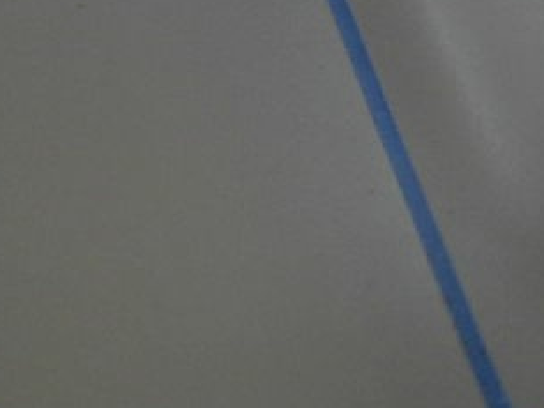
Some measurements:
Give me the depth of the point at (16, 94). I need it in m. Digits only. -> 0.392
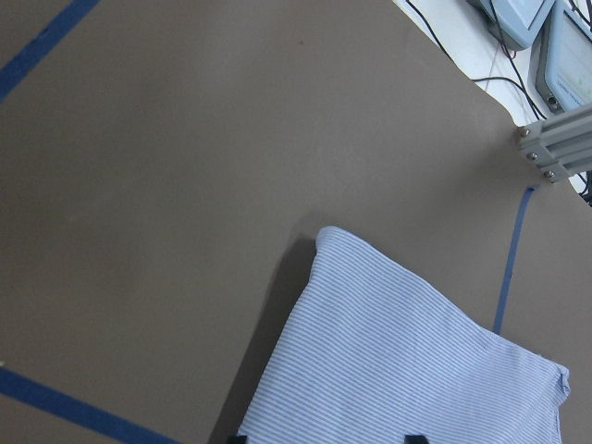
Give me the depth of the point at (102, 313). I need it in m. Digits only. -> 0.220
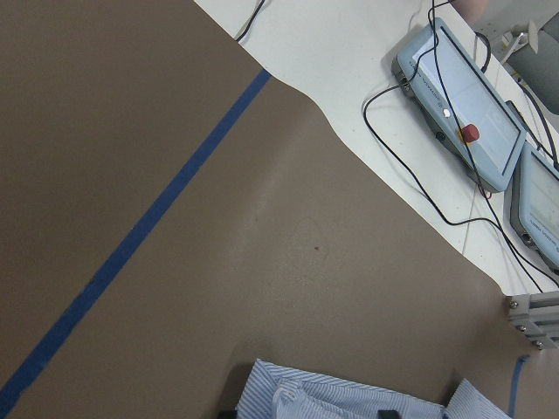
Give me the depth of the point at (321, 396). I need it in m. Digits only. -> 0.288
